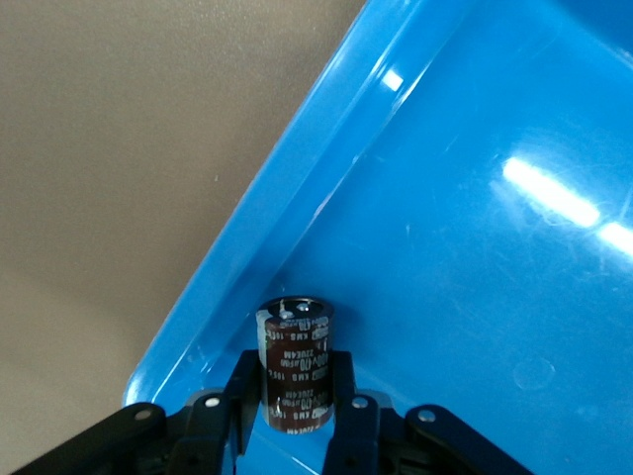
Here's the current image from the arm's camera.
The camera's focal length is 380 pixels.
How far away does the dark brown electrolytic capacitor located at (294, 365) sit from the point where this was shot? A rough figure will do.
137 mm
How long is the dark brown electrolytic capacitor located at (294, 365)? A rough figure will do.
51 mm
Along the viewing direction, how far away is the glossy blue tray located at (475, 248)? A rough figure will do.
147 mm
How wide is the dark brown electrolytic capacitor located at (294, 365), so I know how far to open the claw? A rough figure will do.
25 mm
